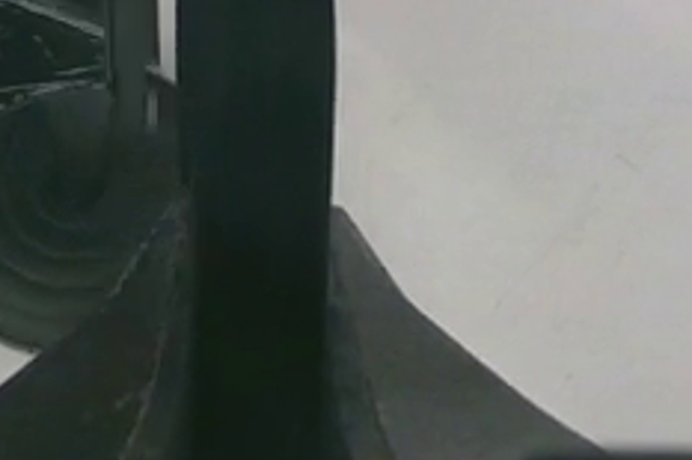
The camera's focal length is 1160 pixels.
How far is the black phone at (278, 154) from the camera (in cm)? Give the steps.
True size ≈ 1.3 cm
Edge pixels: (185, 154), (331, 154)
Size in pixels = 331 - 185 = 146 px
Depth = focal length × true size / size in pixels = 1160 × 1.3 / 146 = 10.3 cm
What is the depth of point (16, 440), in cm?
7.6
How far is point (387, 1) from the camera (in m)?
0.45
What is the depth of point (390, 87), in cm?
43.7
